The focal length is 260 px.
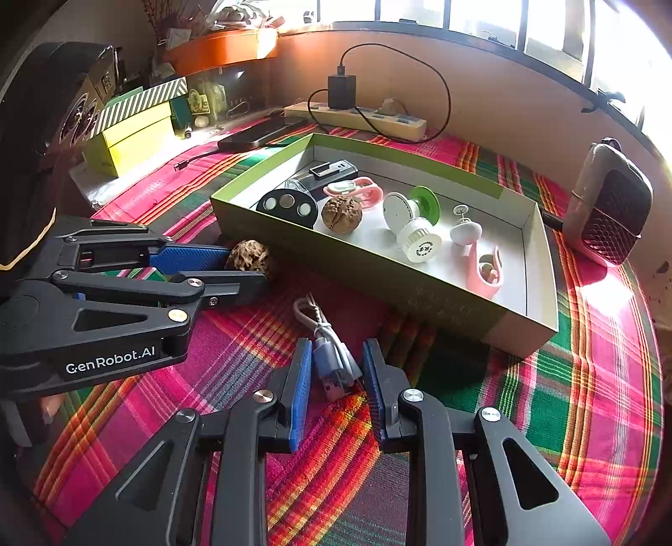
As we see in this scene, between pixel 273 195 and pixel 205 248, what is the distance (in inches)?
2.69

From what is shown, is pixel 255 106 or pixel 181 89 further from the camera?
pixel 255 106

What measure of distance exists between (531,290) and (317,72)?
0.575m

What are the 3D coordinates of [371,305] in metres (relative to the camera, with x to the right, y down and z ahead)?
(0.022, 0.014, 0.150)

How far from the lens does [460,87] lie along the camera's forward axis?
324 millimetres

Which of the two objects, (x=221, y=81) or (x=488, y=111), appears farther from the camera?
(x=221, y=81)

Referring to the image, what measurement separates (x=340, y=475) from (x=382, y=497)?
0.89 inches

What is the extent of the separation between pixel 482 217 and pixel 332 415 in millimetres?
210

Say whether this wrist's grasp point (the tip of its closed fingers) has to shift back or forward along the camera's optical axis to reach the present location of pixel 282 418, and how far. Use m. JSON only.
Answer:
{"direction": "back", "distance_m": 0.059}

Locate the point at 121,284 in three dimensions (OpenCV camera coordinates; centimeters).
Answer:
(-8.0, 0.1, 7.3)

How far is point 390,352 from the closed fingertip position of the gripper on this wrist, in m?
0.029

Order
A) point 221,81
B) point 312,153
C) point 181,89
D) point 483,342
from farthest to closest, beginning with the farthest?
point 221,81, point 181,89, point 312,153, point 483,342

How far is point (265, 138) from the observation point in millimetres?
309

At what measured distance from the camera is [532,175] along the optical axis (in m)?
0.326

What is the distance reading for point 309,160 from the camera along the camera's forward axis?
0.260 metres

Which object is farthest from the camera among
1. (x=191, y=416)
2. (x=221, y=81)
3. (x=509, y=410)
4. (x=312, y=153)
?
(x=221, y=81)

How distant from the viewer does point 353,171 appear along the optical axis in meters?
0.222

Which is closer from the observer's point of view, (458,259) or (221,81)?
(458,259)

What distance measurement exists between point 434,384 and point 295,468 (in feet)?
0.262

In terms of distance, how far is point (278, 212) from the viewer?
0.179m

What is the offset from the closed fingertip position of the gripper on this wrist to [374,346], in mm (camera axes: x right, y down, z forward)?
(16, -9, -22)

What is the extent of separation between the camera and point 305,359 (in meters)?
0.100

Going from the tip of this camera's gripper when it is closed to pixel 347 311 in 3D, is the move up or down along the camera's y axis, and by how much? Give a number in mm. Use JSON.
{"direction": "up", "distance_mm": 20}

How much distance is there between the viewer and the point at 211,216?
208 mm

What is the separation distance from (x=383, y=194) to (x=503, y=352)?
0.550ft

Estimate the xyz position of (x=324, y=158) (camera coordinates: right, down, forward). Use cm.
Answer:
(-1.0, -13.5, 26.0)

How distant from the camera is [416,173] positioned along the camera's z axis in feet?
0.734
